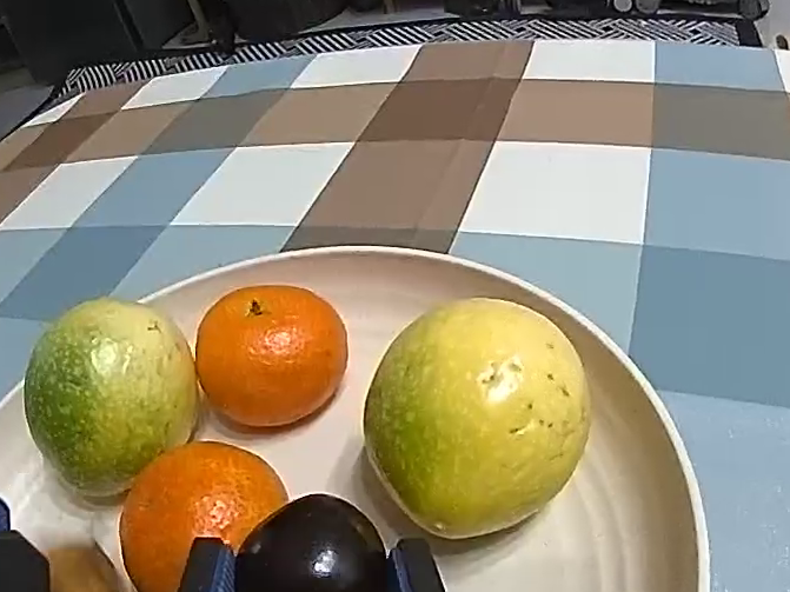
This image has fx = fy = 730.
The width across the green fruit at x=480, y=391 works out to 4.9 centimeters.
In camera coordinates, the green fruit at x=480, y=391 has a depth of 14.3 centimeters.
